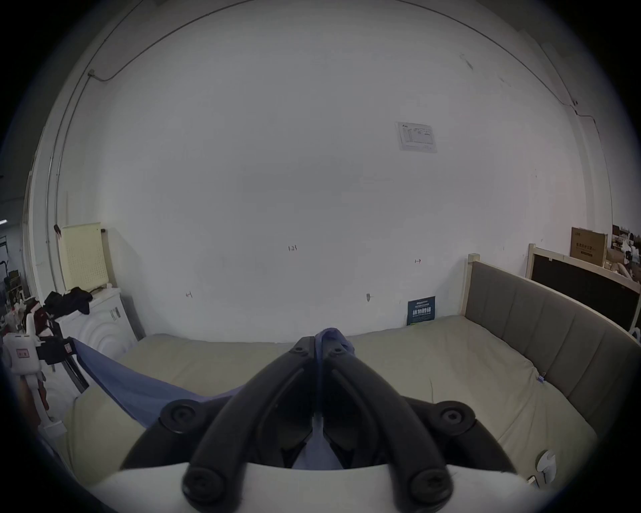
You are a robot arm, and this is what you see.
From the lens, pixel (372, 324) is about 928 mm away.
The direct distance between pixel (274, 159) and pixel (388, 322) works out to 984 mm.
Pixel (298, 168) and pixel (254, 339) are 887 mm apart.
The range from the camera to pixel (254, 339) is 925 mm.
